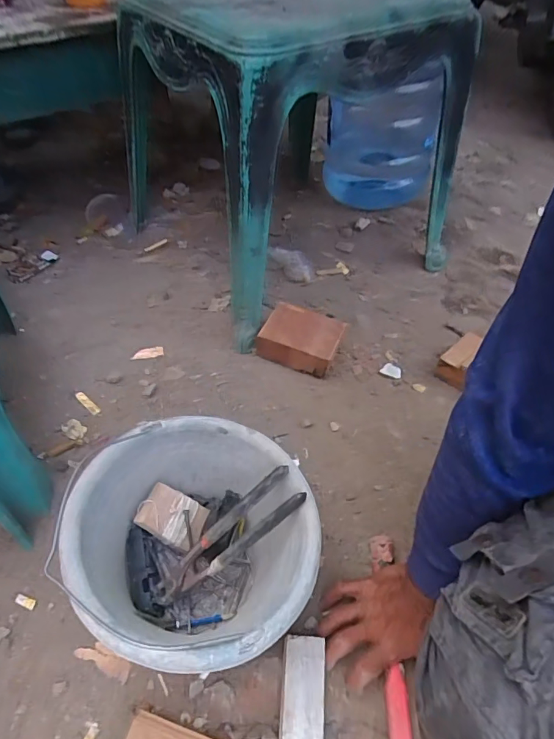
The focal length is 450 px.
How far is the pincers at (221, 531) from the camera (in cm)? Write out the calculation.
Edge pixels: (162, 603), (296, 494)
Actual size ≈ 20.2 cm
Size in the image = sqrt((296 - 162)^2 + (603 - 494)^2) = 173 px
Depth = focal length * actual size / size in the image = 450 * 20.2 / 173 = 52.5 cm
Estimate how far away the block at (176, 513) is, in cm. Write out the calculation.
Edge pixels: (140, 503), (200, 536)
Actual size ≈ 8.6 cm
Size in the image = sqrt((200 - 140)^2 + (536 - 503)^2) = 68 px
Depth = focal length * actual size / size in the image = 450 * 8.6 / 68 = 56.9 cm
